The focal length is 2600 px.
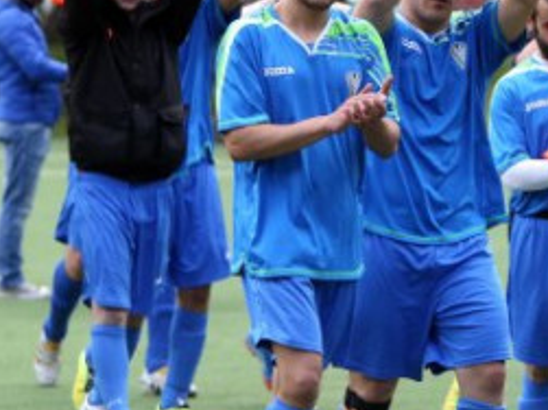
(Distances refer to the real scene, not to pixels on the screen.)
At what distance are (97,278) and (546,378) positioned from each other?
81.6 inches

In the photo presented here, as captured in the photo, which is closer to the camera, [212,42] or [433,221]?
[433,221]

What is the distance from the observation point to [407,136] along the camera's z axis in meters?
7.99

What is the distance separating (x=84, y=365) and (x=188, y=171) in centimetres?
95

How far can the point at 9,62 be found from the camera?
1591 cm

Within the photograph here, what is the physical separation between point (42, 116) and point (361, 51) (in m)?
8.56

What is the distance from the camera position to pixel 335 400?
11.9m

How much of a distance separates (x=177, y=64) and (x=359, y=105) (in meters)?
3.49

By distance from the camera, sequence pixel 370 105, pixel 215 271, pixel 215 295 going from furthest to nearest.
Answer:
pixel 215 295, pixel 215 271, pixel 370 105

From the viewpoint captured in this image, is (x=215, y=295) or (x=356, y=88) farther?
(x=215, y=295)

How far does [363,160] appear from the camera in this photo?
7821 mm

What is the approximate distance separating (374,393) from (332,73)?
3.32ft

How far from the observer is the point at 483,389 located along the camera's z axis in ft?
26.0

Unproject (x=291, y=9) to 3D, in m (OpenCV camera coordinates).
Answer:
(0.05, -0.58, 7.72)

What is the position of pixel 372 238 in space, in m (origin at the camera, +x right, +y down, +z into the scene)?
(0.30, 0.10, 7.98)

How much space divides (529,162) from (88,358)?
2664 millimetres

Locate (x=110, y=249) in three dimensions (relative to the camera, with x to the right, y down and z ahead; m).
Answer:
(-0.65, 0.18, 10.33)

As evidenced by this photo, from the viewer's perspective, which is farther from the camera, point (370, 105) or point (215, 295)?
point (215, 295)

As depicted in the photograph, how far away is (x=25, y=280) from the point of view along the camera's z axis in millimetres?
16330

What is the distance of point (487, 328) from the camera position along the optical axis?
7.91 meters

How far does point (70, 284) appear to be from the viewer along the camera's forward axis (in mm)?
11654

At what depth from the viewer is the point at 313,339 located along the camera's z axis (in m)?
7.62

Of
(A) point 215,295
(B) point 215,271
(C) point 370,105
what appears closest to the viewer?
(C) point 370,105
